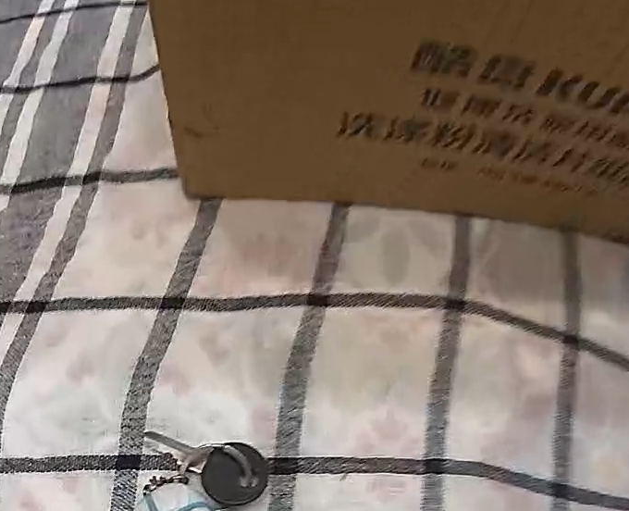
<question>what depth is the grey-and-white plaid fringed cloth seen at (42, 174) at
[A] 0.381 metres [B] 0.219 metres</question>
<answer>[B]</answer>
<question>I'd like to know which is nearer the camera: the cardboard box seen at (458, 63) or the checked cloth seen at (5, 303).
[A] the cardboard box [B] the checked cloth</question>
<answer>[A]</answer>
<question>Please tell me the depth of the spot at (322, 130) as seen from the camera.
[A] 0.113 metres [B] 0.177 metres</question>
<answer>[B]</answer>
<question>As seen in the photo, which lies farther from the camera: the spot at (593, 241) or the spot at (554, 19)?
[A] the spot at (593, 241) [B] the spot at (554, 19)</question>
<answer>[A]</answer>
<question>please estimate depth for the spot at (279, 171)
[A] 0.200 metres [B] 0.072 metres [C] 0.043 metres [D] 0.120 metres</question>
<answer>[A]</answer>
